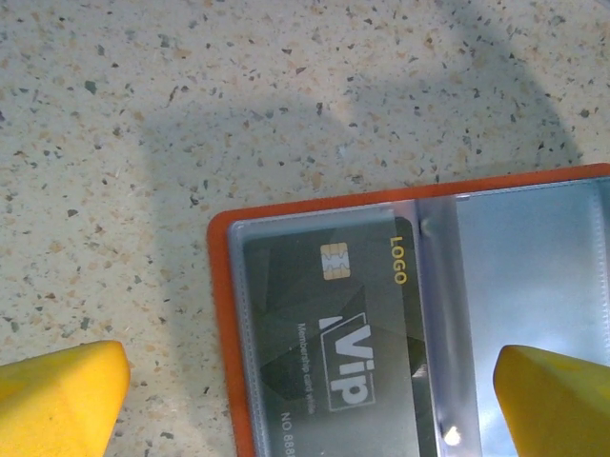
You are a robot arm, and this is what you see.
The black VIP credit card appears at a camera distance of 11.7 cm.
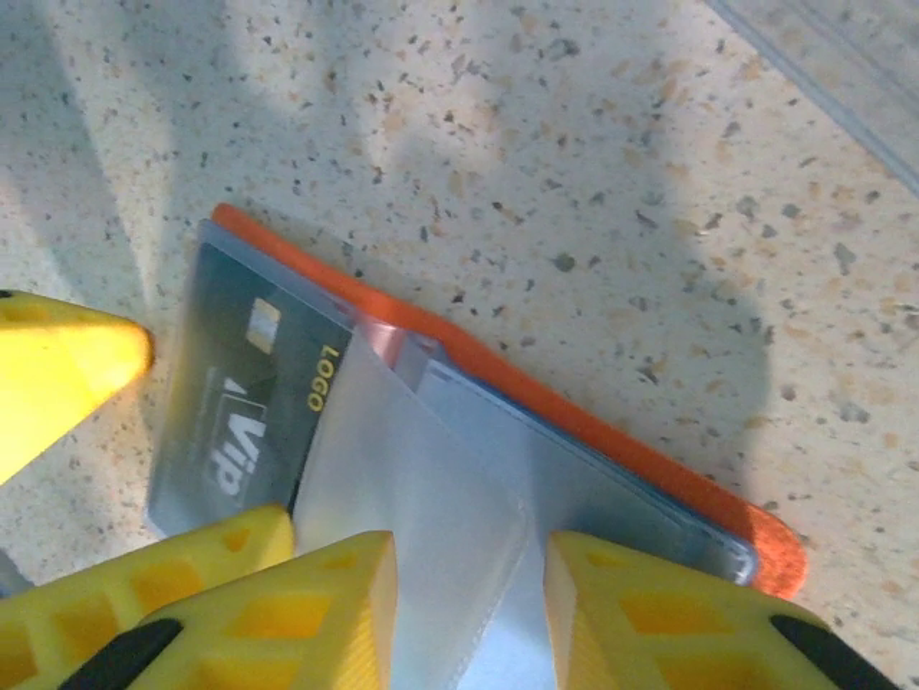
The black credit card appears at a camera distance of 12.5 cm.
